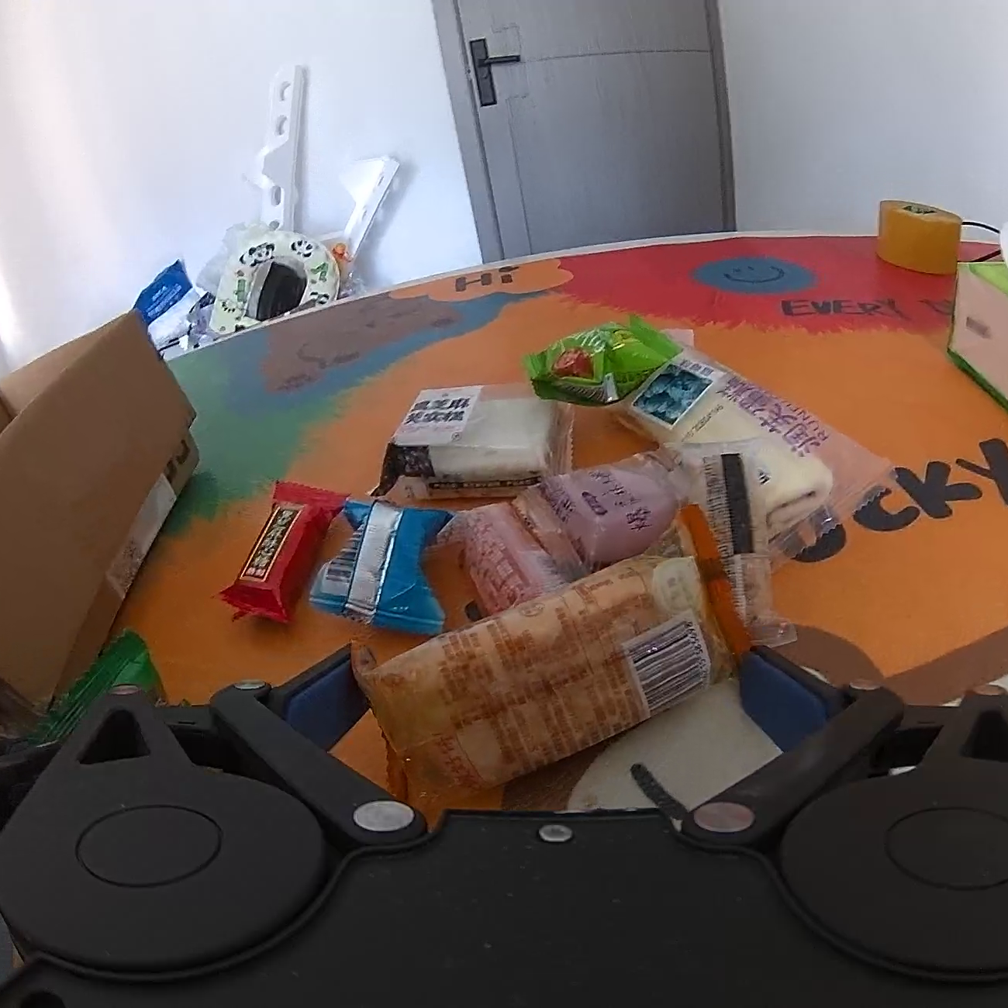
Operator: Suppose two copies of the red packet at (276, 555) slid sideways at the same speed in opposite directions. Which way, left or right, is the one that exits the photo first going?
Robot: Left
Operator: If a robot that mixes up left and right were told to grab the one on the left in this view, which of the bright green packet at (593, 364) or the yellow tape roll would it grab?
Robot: The yellow tape roll
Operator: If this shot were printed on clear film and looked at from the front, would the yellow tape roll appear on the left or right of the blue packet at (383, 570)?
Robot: Right
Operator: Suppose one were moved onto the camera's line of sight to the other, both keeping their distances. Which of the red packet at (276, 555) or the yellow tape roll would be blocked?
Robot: The yellow tape roll
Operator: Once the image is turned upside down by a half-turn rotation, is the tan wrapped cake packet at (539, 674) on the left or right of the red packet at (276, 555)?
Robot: Left
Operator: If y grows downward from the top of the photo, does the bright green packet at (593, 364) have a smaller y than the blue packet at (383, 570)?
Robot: Yes
